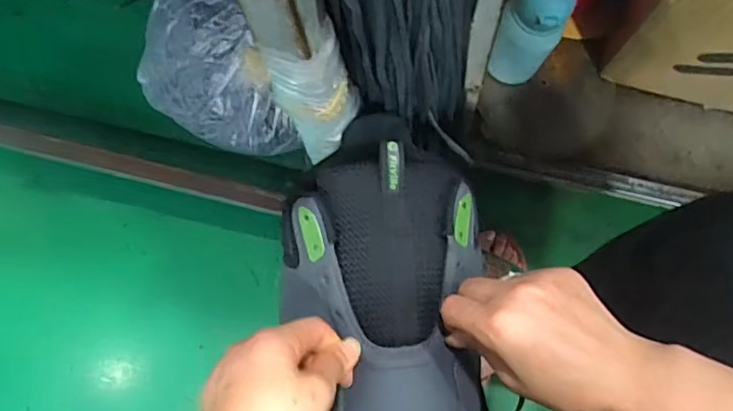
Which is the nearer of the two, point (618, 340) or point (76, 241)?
point (618, 340)

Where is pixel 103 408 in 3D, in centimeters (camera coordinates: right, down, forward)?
(-39.0, 30.4, 85.9)

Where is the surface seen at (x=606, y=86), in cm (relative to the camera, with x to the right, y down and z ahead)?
(34.7, -17.1, 79.8)

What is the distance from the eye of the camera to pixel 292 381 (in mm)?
298

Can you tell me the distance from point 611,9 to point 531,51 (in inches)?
6.13

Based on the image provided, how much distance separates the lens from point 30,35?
1.033 meters

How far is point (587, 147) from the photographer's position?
78.4cm

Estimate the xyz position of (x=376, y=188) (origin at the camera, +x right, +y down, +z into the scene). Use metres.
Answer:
(0.008, -0.011, 0.371)

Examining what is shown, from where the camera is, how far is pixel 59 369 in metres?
0.875

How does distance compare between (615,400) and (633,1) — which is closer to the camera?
(615,400)

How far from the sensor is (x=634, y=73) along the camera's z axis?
0.746 m

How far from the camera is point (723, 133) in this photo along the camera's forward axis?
78.0 centimetres

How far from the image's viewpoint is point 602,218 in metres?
0.845

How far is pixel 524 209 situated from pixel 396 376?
52.0 cm

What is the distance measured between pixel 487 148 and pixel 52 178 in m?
0.692

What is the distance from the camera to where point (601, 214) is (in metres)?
0.851

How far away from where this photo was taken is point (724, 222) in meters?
0.443

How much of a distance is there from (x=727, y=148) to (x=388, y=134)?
612 mm

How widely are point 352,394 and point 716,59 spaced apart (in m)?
0.577

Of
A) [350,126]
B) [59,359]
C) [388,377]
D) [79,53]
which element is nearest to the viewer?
[388,377]

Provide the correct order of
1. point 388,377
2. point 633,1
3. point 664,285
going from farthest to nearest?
point 633,1 → point 664,285 → point 388,377

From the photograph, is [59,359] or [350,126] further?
[59,359]

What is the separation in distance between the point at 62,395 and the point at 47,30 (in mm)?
613
